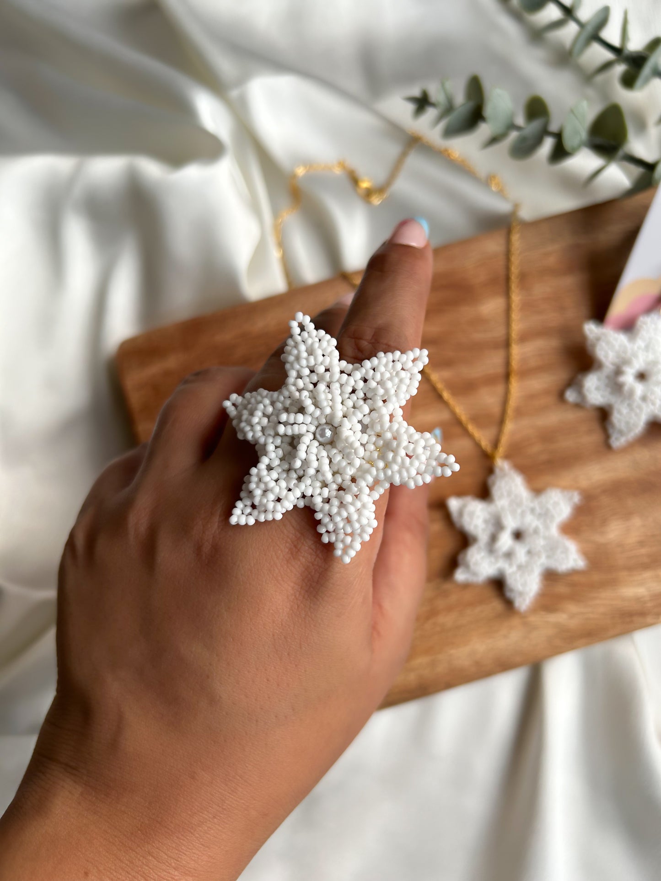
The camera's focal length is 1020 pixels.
<question>Quick check: width of the green eucalyptus leaf at <608, 132>? Report lengths in cm. Answer in a sentence.</question>
<answer>It's about 1.9 centimeters across.</answer>
<question>Along its longest axis, how long is the green eucalyptus leaf at <608, 132>? Report lengths in cm. Answer in a sentence.</question>
<answer>I'd guess 2.7 centimeters.</answer>
<question>Between the eucalyptus stem at <559, 136> and the green eucalyptus leaf at <608, 132>, how far is it? Report lengths in cm. Tell me briefly.</question>
<answer>Best guess: 2.6 centimeters.</answer>
<question>Let me know the depth of the green eucalyptus leaf at <608, 132>. Report lengths in cm. Tell me briefly.</question>
<answer>49.7 centimeters from the camera.</answer>
